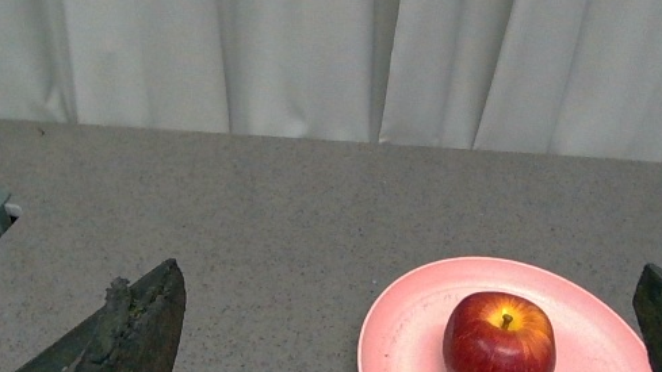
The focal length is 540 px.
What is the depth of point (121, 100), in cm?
71.3
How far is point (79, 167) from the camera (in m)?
0.64
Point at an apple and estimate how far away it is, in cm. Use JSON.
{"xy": [501, 351], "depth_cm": 35.5}
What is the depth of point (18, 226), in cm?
55.0
